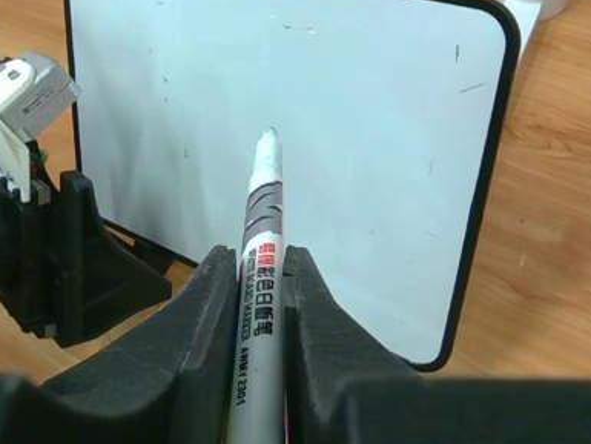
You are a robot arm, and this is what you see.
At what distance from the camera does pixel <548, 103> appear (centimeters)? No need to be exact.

49 cm.

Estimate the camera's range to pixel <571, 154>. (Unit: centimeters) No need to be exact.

46 cm.

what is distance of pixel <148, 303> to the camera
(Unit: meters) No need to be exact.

0.42 m.

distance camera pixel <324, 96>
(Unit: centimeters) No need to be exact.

35 cm.

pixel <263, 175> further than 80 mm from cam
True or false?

True.

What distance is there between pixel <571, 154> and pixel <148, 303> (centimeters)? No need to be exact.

31 cm.

